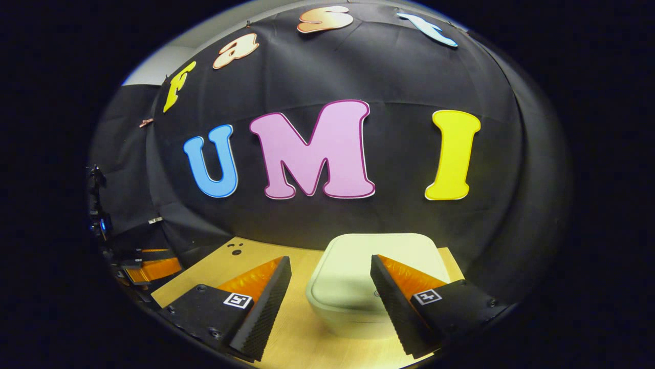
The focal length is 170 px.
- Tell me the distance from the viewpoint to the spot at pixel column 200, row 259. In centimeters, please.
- Approx. 61.0 centimeters.
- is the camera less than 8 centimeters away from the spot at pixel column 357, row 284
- Nope.
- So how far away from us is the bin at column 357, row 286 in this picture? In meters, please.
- Approx. 0.182 meters.
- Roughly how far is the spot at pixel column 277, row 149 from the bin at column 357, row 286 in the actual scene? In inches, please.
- Approx. 16.7 inches.
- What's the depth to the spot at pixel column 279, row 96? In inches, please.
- Approx. 14.8 inches.
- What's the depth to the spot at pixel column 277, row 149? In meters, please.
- Approx. 0.443 meters.
